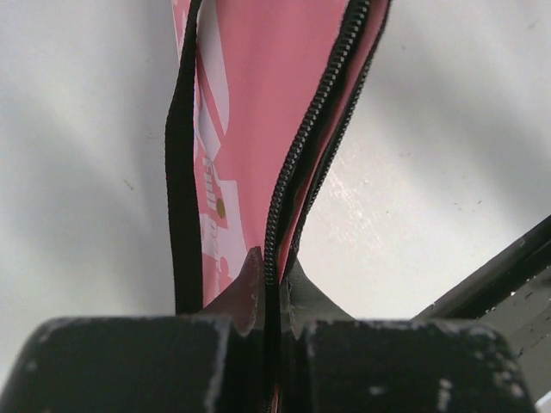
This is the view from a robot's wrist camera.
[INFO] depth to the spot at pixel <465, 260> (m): 0.31
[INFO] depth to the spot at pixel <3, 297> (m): 0.24
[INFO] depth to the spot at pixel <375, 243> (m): 0.29
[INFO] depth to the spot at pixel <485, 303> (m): 0.32
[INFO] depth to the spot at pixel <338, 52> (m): 0.08
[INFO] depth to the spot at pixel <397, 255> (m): 0.30
